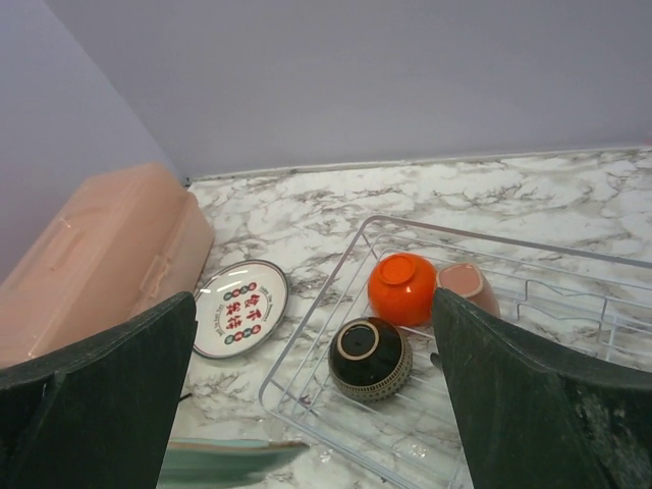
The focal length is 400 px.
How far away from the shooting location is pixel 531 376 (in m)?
0.075

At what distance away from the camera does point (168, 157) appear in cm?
107.4

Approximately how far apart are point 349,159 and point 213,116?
330mm

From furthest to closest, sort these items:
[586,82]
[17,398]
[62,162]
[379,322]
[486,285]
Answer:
1. [62,162]
2. [586,82]
3. [379,322]
4. [486,285]
5. [17,398]

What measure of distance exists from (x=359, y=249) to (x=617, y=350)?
15.62 inches

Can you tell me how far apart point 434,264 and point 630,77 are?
40.1cm

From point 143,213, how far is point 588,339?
68.4 centimetres

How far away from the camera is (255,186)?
95.1 centimetres

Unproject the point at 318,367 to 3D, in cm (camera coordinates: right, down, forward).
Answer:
(-1.5, 17.7, 58.7)

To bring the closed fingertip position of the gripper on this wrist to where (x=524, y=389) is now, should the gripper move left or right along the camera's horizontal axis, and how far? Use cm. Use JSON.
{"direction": "right", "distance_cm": 4.4}

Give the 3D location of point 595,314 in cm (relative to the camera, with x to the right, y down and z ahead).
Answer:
(34.0, 8.6, 50.4)

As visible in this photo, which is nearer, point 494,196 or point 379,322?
point 379,322

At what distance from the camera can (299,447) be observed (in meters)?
0.520

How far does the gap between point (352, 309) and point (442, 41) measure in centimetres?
45.0

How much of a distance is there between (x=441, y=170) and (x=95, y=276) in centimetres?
62.3

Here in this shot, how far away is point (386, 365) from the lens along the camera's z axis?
477 millimetres

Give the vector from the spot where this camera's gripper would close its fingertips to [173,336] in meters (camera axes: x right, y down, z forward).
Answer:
(-0.043, 0.009, -0.024)

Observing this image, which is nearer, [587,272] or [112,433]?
[112,433]

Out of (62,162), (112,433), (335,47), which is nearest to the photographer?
(112,433)

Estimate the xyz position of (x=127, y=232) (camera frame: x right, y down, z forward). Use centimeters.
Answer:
(-32.4, -2.3, 64.2)

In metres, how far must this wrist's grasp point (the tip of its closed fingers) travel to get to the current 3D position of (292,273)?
0.581

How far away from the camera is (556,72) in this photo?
0.616m

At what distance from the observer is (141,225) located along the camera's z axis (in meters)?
0.667

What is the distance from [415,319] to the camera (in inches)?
21.29

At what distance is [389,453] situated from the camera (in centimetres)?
48.0

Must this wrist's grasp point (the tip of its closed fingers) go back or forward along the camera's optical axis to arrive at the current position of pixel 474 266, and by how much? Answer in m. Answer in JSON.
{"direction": "forward", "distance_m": 0.305}

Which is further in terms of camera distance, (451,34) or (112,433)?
(451,34)
